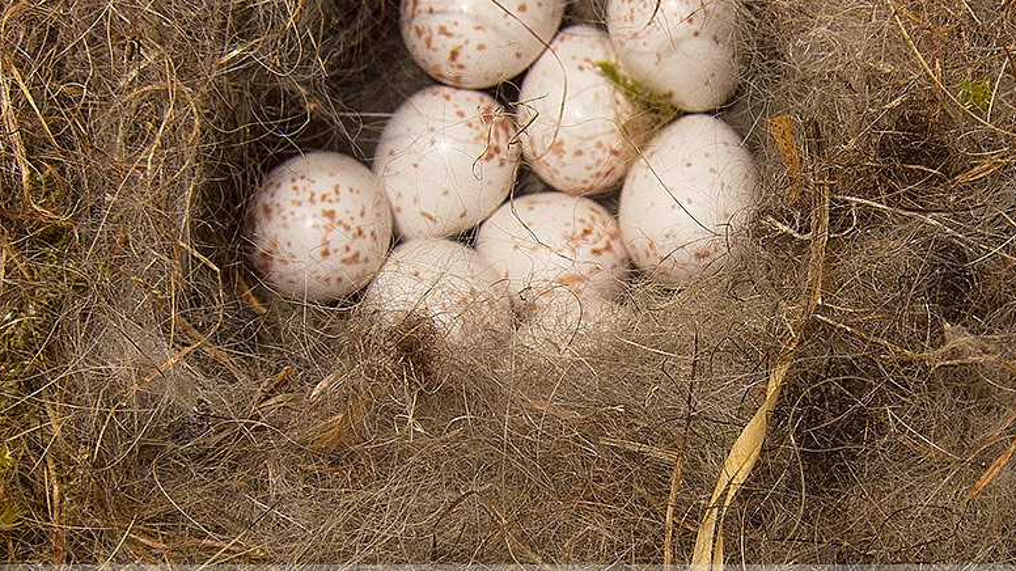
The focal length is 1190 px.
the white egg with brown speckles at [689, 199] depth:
10.8 centimeters
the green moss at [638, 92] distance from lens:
11.4 centimeters
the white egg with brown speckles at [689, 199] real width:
1.2 centimeters
